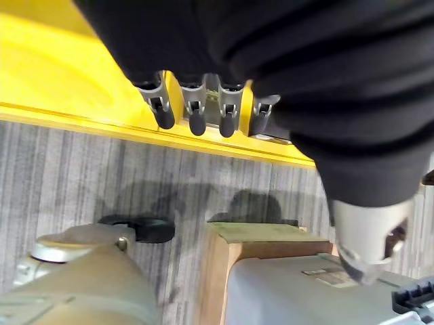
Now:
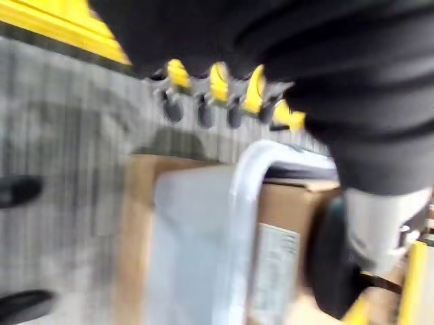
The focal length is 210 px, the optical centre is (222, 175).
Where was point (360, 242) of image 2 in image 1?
on the gripper
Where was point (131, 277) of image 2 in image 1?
out of view
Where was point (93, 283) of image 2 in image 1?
out of view
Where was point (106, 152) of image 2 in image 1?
[188, 220]
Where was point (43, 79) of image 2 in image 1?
[143, 163]
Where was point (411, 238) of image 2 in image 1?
on the gripper
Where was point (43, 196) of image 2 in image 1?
[137, 259]
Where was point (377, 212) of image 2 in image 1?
on the gripper
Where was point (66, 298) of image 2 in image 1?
out of view
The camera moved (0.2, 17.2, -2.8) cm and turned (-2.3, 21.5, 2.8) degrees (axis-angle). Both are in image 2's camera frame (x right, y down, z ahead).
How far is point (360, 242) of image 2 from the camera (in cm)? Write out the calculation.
Same point in image 1: it moves with the camera, so can't triangulate
Depth: about 7.6 cm
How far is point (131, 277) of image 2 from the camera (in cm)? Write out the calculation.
Same point in image 1: out of view, so can't triangulate
Depth: about 56.0 cm
